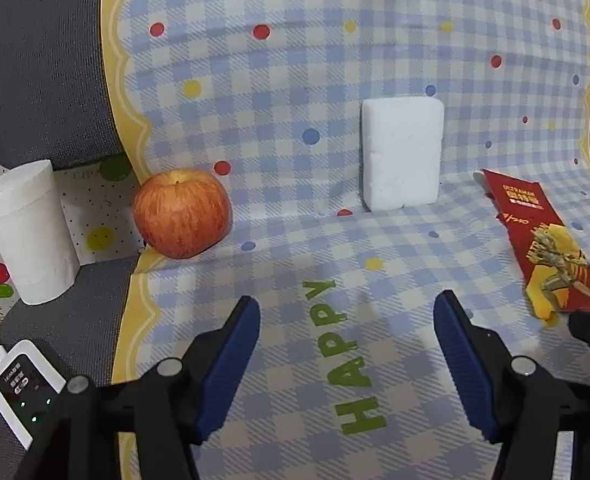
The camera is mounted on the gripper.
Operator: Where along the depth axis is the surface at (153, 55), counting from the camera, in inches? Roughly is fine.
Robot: Roughly 8in from the viewpoint.
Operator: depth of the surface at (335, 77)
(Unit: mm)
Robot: Close to 249mm.
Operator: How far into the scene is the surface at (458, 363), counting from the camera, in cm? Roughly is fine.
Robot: Its depth is about 9cm.
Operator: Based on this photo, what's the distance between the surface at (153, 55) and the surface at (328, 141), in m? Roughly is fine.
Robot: roughly 0.17m
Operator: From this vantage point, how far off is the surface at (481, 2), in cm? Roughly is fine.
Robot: Depth: 23cm.
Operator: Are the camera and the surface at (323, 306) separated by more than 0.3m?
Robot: no
